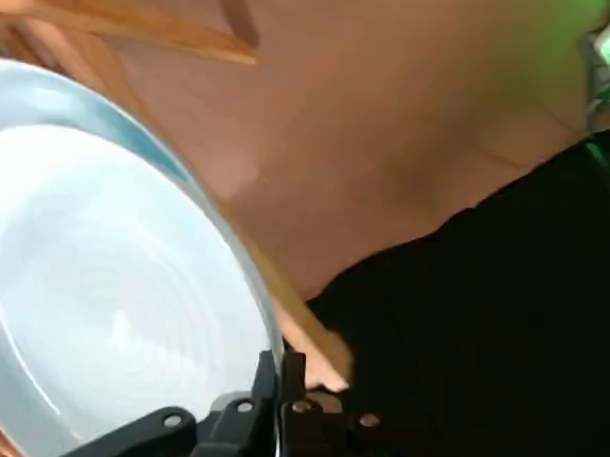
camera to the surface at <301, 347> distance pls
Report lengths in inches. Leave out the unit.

7.9

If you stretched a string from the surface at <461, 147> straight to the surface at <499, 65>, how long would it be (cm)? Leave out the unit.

11.8

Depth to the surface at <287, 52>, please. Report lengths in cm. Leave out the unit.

35.7

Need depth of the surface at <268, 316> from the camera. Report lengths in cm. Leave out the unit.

14.5

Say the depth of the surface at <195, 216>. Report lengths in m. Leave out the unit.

0.150

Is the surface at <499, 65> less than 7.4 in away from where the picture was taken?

no

